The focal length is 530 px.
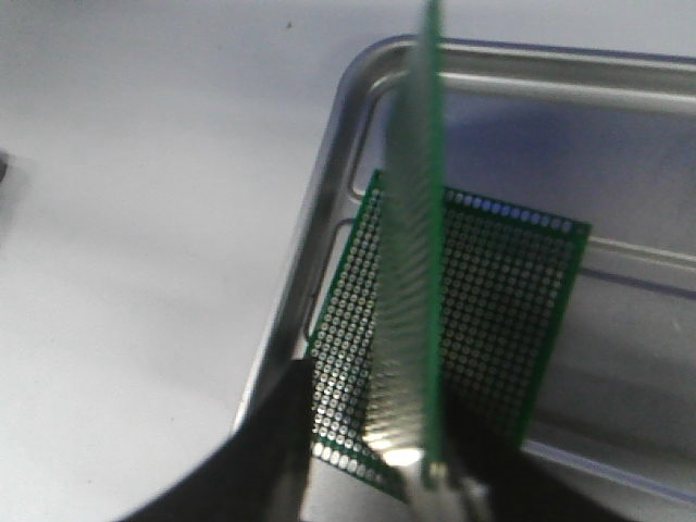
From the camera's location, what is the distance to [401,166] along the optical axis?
0.462 feet

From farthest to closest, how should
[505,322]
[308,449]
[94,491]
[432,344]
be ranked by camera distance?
[94,491] > [505,322] > [432,344] > [308,449]

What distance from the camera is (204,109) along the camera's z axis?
186 millimetres

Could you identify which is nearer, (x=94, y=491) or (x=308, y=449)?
(x=308, y=449)

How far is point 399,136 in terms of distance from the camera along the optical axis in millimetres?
146

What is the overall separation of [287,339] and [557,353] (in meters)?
0.07

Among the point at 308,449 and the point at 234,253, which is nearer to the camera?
the point at 308,449

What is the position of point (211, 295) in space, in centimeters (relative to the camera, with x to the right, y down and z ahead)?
(-4.2, 1.5, 16.8)

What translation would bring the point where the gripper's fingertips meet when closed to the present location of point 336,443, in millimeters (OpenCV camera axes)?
(-5, 20, 26)

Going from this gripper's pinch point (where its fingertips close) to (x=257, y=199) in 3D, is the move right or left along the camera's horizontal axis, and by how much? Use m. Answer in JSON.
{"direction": "left", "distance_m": 0.031}

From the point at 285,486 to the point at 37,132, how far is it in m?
0.19

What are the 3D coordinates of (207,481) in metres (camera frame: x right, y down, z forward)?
(-0.018, 0.031, 0.071)

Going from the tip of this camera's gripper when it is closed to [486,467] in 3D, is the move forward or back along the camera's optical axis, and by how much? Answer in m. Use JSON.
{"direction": "back", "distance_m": 0.045}

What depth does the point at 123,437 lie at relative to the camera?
0.542 ft

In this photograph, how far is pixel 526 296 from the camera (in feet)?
0.45

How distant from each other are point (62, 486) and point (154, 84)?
137mm

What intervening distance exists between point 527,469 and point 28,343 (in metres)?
0.17

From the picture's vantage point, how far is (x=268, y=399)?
0.09 meters

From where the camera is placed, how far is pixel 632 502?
0.398 feet

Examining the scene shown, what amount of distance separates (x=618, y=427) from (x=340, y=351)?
0.07 metres

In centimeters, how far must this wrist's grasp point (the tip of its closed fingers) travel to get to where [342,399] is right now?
3.0

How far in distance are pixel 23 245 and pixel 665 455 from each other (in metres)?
0.21

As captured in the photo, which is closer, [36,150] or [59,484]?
[59,484]

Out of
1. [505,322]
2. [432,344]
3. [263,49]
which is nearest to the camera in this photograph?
[432,344]

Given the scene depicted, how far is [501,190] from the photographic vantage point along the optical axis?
14.6 centimetres

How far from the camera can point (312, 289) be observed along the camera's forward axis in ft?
0.51

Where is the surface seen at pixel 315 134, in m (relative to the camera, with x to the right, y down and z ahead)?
(-0.009, -0.037, 0.171)
